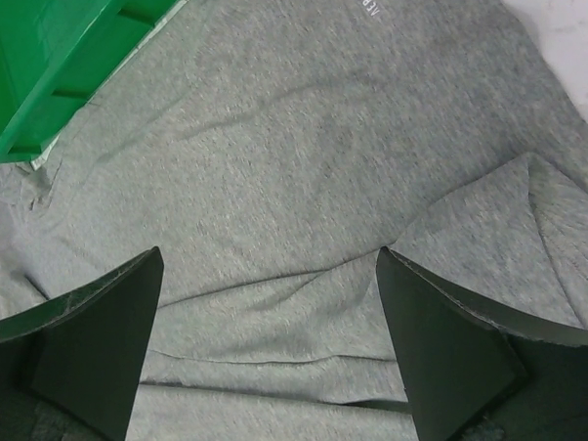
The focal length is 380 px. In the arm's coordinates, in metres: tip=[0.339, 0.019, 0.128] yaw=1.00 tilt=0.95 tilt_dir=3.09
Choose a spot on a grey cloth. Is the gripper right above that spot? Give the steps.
Grey cloth: at (280, 137)
Going straight down, the gripper lands at: (374, 227)
Error right in the picture ~ -0.069 m
Error up in the picture ~ 0.061 m
Picture right, in the arm's axes = (cos(yaw), sin(yaw)) = (cos(1.00), sin(1.00)) = (0.540, 0.841)
Picture up, in the arm's axes = (-sin(yaw), cos(yaw)) = (-0.841, 0.540)
Move = error right * picture right + error up * picture up = -0.069 * (0.540, 0.841) + 0.061 * (-0.841, 0.540) = (-0.089, -0.025) m
New position = tip + move = (0.339, 0.019) + (-0.089, -0.025) = (0.250, -0.006) m
Length of the move = sqrt((-0.089)**2 + (-0.025)**2) = 0.092 m
Lined up (within 0.02 m)? 0.092 >= 0.02, so no
